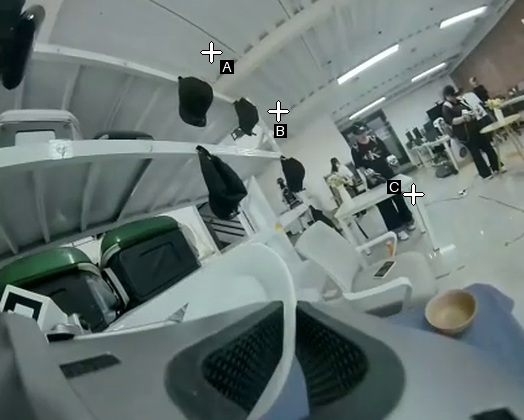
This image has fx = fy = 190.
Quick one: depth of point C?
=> Roughly 1339 mm from the viewpoint.
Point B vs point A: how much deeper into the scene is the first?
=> Just about 1982 mm.
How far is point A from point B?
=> That's roughly 2215 mm.
